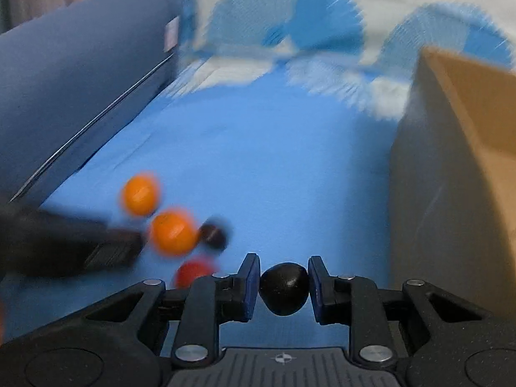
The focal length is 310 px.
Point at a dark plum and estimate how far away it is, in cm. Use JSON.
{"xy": [283, 295], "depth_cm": 12.8}
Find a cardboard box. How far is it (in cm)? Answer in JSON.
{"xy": [454, 180], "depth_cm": 14.9}
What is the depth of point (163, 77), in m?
0.48
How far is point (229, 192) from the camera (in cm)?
29.4
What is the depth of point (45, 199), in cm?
26.4
